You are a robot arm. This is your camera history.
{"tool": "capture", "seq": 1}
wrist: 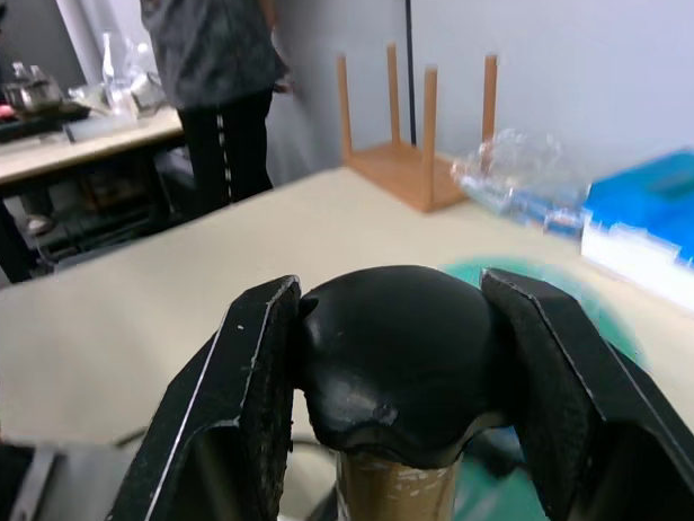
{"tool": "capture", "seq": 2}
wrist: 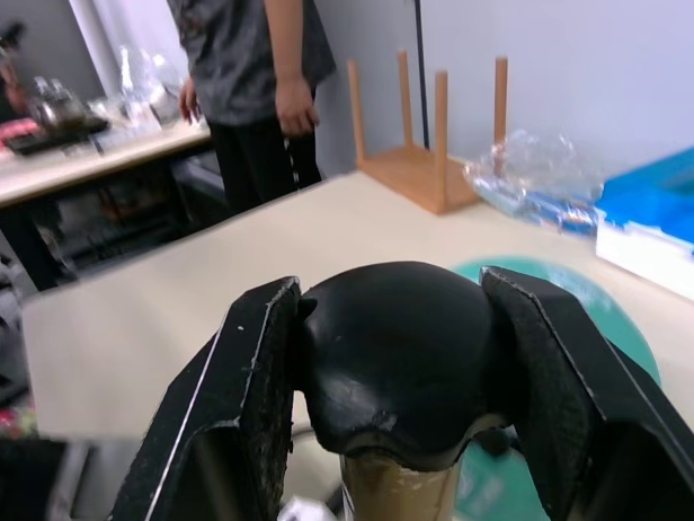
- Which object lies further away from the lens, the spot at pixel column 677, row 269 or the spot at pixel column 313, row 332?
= spot at pixel column 677, row 269
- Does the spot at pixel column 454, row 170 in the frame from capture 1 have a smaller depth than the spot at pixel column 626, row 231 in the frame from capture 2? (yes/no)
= No
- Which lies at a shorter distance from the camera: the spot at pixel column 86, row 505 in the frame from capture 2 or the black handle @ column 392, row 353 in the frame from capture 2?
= black handle @ column 392, row 353 in the frame from capture 2
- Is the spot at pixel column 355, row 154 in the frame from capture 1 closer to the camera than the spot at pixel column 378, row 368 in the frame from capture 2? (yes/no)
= No
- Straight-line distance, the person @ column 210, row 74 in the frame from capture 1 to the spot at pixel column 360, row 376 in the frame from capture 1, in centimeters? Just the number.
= 120.5
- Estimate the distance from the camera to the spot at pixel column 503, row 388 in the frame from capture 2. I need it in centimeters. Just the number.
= 7.6
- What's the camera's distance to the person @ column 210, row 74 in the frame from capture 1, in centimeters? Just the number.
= 111.5
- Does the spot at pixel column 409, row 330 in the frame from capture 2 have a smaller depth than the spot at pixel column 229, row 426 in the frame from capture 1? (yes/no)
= No
